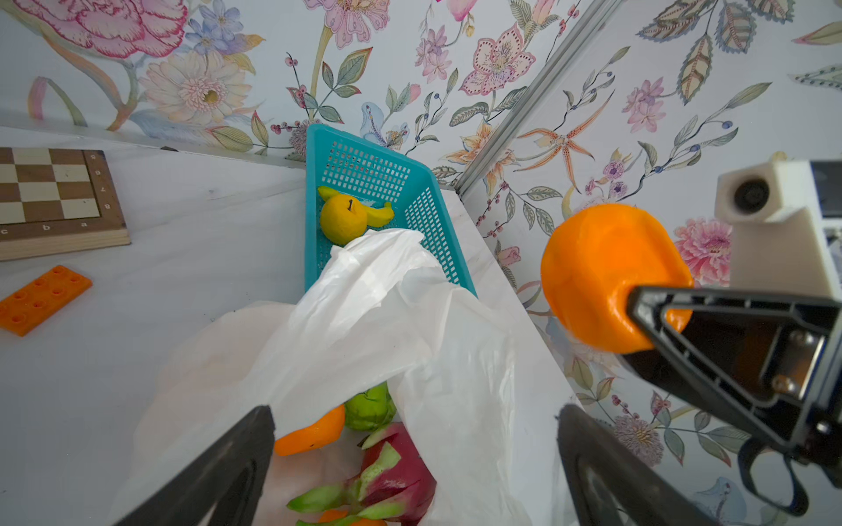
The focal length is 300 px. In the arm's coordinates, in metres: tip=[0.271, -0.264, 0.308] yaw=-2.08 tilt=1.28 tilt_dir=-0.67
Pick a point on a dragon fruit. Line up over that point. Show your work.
Dragon fruit: at (390, 492)
Spot straight below the gripper: (262, 518)
Gap right in the image: about 0.095 m
Gap up in the image: about 0.014 m
Image right, in the arm's axes = (cos(yaw), sin(yaw)) = (cos(-2.08), sin(-2.08)) = (-0.487, -0.873)
Image up, in the arm's axes = (-sin(yaw), cos(yaw)) = (0.873, -0.487)
Move = gap right * image right + gap up * image up = 0.095 * (-0.487, -0.873) + 0.014 * (0.873, -0.487) = (-0.034, -0.090) m
New position = tip + move = (0.271, -0.264) + (-0.034, -0.090) = (0.237, -0.354) m
Distance to move = sqrt((-0.034)^2 + (-0.090)^2) = 0.096 m
Lined up already (within 0.02 m)? 0.096 >= 0.02, so no
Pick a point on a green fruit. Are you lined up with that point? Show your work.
Green fruit: at (369, 410)
Spot straight below the gripper: (262, 518)
Gap right in the image: about 0.076 m
Gap up in the image: about 0.086 m
Image right, in the arm's axes = (cos(yaw), sin(yaw)) = (cos(-2.08), sin(-2.08)) = (-0.487, -0.873)
Image up, in the arm's axes = (-sin(yaw), cos(yaw)) = (0.873, -0.487)
Move = gap right * image right + gap up * image up = 0.076 * (-0.487, -0.873) + 0.086 * (0.873, -0.487) = (0.038, -0.108) m
New position = tip + move = (0.271, -0.264) + (0.038, -0.108) = (0.309, -0.372) m
Distance to move = sqrt(0.038^2 + (-0.108)^2) = 0.114 m
Lined up (within 0.02 m)? 0.114 >= 0.02, so no
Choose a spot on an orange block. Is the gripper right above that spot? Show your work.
Orange block: at (66, 282)
Spot straight below the gripper: (262, 518)
Gap right in the image: about -0.246 m
Gap up in the image: about 0.163 m
Image right, in the arm's axes = (cos(yaw), sin(yaw)) = (cos(-2.08), sin(-2.08)) = (-0.487, -0.873)
Image up, in the arm's axes = (-sin(yaw), cos(yaw)) = (0.873, -0.487)
Move = gap right * image right + gap up * image up = -0.246 * (-0.487, -0.873) + 0.163 * (0.873, -0.487) = (0.262, 0.135) m
New position = tip + move = (0.271, -0.264) + (0.262, 0.135) = (0.533, -0.129) m
Distance to move = sqrt(0.262^2 + 0.135^2) = 0.295 m
Lined up (within 0.02 m)? 0.295 >= 0.02, so no
